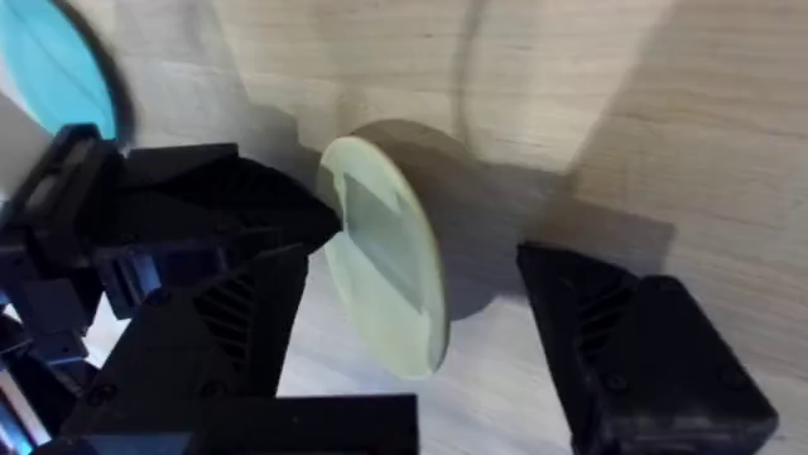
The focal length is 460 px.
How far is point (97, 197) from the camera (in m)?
0.187
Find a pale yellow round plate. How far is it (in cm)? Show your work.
Location: (383, 257)
Endpoints: (344, 138), (423, 377)
Span in the image = √((423 - 344)² + (377 - 138)²) = 252 px
Real span ≈ 11.0 cm
Depth = focal length · real span / span in the image = 460 · 11.0 / 252 = 20.1 cm
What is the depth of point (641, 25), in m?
0.148
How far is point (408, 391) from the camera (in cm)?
29.8
